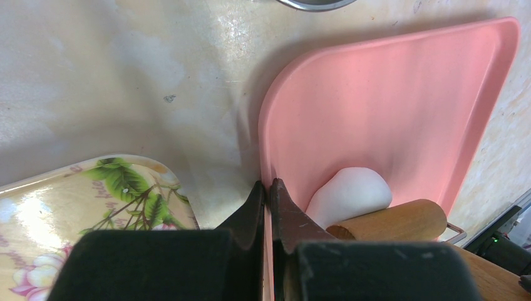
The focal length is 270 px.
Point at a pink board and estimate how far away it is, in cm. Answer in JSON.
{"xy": [379, 105], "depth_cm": 16.9}
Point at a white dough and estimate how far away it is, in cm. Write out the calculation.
Location: (354, 194)
Opposite edges: (307, 207), (384, 181)
Apparent size = √((384 - 307)² + (207 - 181)²) = 81 px
Actual size ≈ 5.3 cm
Distance = focal length × actual size / apparent size = 270 × 5.3 / 81 = 17.7 cm
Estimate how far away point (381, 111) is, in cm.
17.3
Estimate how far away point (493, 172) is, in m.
0.356
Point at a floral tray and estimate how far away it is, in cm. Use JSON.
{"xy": [116, 191], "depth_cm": 10.9}
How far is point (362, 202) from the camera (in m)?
0.164
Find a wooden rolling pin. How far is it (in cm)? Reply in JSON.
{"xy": [412, 222], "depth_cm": 17.1}
